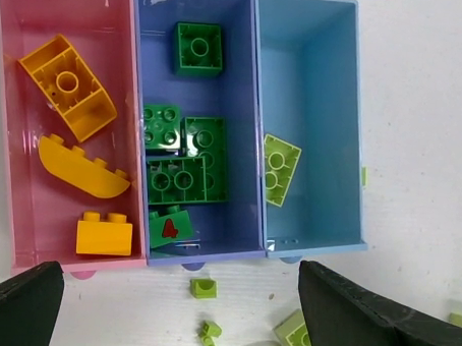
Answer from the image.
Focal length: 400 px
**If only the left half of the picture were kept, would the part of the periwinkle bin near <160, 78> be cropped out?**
no

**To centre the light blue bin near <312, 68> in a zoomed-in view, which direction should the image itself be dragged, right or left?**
left

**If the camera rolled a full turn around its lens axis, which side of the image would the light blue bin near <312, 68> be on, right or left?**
right

